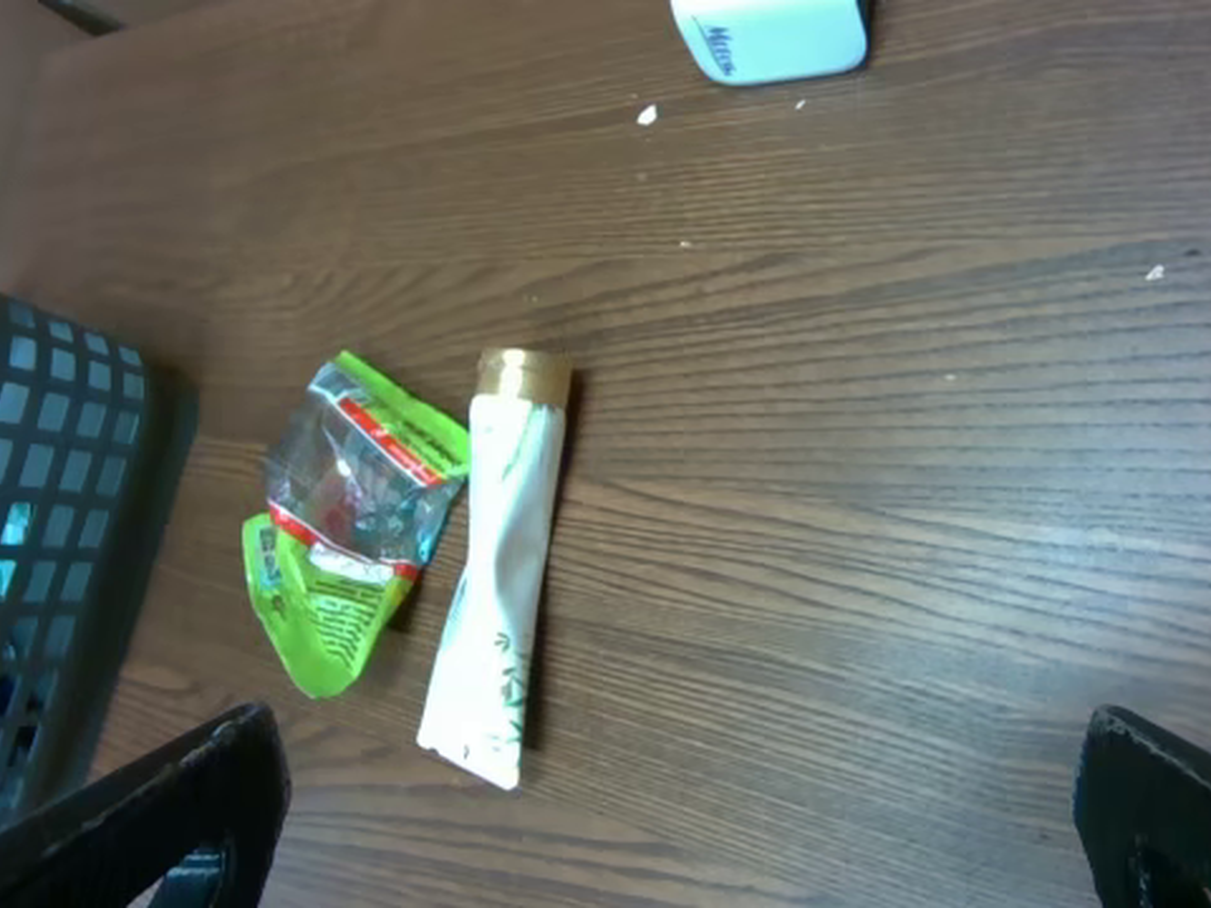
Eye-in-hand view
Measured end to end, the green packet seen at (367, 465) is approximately 0.155 m.
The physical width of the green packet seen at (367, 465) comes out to 0.099 m.
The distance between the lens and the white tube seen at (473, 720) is 0.402 m.
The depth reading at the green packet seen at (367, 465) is 0.459 m.
